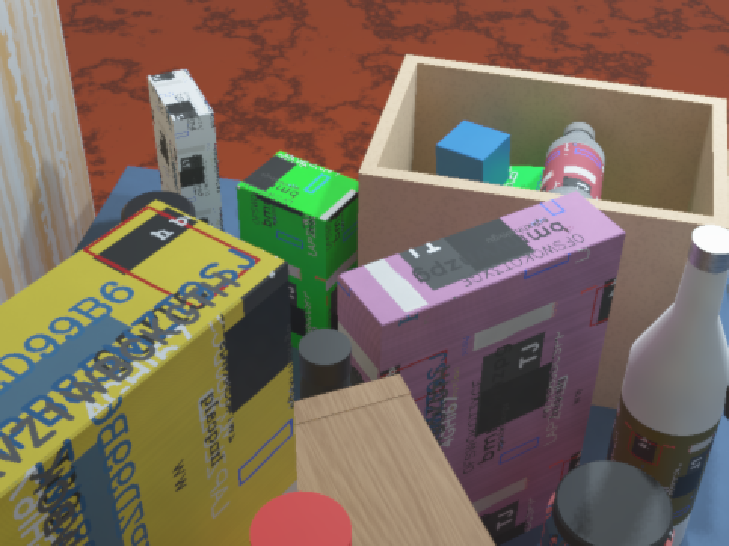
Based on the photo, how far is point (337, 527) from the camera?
341mm

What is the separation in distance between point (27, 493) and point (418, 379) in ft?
1.40

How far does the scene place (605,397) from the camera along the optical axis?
1.03 m

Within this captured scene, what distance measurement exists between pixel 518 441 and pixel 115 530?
1.667 feet

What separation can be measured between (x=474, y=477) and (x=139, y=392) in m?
0.52

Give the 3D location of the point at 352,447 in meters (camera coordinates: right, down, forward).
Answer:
(-0.006, 0.091, 0.598)

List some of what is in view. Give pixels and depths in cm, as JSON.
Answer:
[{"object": "box", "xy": [186, 144], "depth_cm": 110.7}]

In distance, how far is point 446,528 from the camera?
21.95 inches

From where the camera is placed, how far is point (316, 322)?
3.457ft

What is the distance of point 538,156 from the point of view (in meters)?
1.11

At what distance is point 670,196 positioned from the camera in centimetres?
110.1

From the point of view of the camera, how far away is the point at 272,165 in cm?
103.3

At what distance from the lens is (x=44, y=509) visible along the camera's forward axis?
0.34 meters

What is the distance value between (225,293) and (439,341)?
1.159ft

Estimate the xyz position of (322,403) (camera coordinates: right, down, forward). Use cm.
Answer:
(-2.3, 7.0, 62.1)
